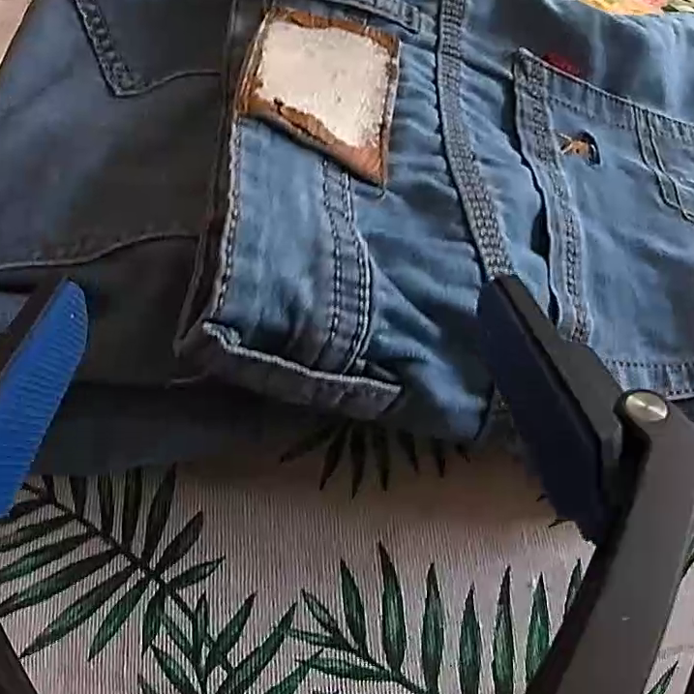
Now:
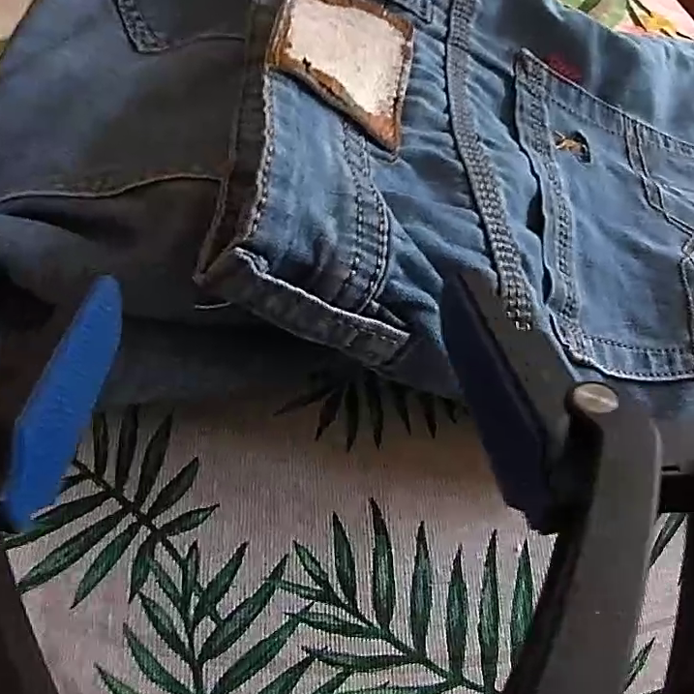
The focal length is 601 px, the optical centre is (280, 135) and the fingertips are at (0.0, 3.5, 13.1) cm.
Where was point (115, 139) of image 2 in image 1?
[94, 198]
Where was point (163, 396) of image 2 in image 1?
[161, 455]
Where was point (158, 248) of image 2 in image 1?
[137, 312]
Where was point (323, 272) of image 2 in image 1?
[300, 338]
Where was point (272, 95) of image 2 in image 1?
[240, 147]
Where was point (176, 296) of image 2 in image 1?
[154, 368]
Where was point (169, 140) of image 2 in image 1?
[149, 194]
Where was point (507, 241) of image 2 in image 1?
[507, 272]
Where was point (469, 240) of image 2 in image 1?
[464, 277]
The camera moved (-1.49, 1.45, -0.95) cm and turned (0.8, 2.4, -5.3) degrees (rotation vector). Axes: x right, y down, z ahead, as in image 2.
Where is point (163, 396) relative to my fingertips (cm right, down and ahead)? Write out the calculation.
Match in image 1: (161, 455)
Lens distortion: too large to triangulate
Depth ≈ 14.5 cm
Right of the camera ≈ -3.1 cm
Down from the camera ≈ 6.9 cm
From the fingertips = (right, down, depth) − fingertips = (-3.1, 6.9, 14.5) − (0.0, 3.5, 13.1) = (-3.1, 3.4, 1.4) cm
Is that point where the fingertips would close? no
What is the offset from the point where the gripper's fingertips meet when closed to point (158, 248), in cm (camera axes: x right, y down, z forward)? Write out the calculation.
Match in image 1: (137, 312)
Lens distortion: too large to triangulate
Depth ≈ 14.9 cm
Right of the camera = (x − centre x) × depth ÷ focal length = (158 − 280) × 14.9 ÷ 601 = -3.0 cm
Down from the camera = (y − centre y) × depth ÷ focal length = (248 − 135) × 14.9 ÷ 601 = 2.8 cm
From the fingertips = (right, down, depth) − fingertips = (-3.0, 2.8, 14.9) − (0.0, 3.5, 13.1) = (-3.0, -0.7, 1.8) cm
Is that point where the fingertips would close? no
